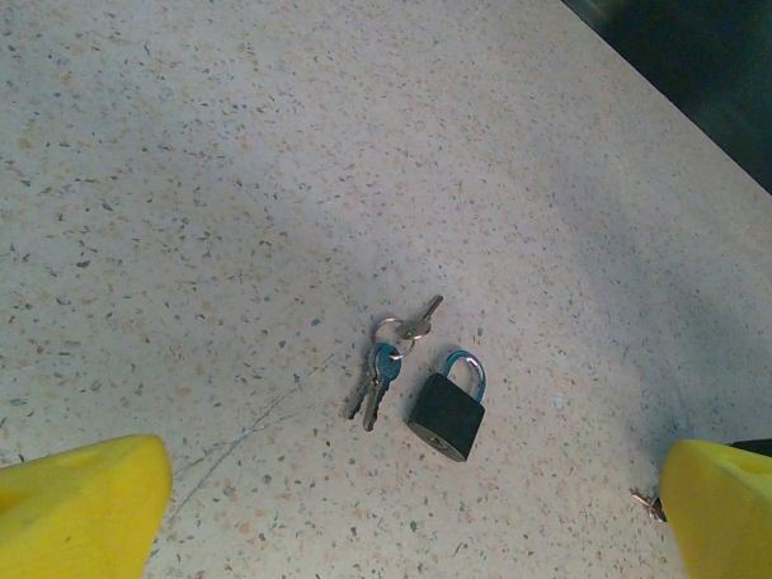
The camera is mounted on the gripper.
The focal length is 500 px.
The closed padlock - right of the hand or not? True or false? True.
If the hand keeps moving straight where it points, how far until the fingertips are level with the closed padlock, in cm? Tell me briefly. 10.7 cm in the pointing direction.
